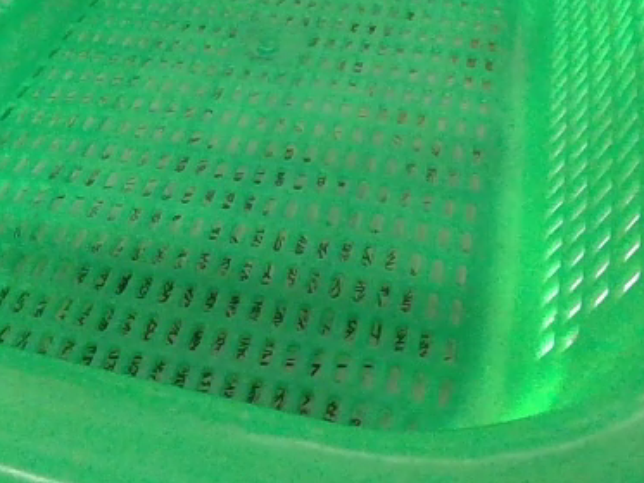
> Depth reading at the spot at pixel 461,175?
21.4 centimetres
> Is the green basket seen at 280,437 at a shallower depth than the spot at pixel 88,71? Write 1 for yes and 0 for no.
1
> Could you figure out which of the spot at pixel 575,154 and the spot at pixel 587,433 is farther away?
The spot at pixel 575,154
